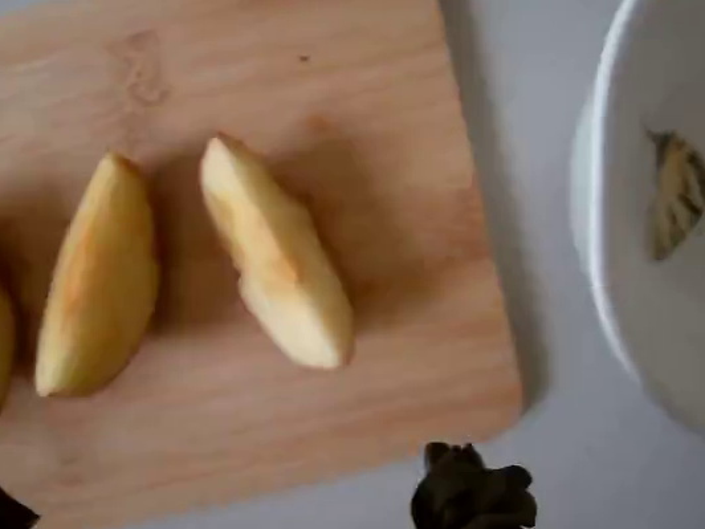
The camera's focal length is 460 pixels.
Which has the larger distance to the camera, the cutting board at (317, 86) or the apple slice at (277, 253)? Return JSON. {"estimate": "cutting board"}
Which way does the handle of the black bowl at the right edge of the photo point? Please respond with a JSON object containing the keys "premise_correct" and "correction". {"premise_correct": false, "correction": "The bowl at the right edge is white rather than black, and no handle is visible on it."}
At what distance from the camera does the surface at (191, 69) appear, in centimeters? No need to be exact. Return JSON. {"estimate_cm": 17}
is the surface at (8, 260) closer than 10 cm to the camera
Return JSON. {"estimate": false}
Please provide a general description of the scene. Pale yellow wedges of what appears to be fruit rest on a light wooden surface, with one of them cut off by the left edge of the view. A white container with a dark and yellowish patterned motif inside stands to the right on a grey surface. Dark parts, probably belonging to the gripper, intrude at the bottom of the image.
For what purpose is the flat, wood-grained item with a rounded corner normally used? It normally provides a surface on which food is cut or prepared.
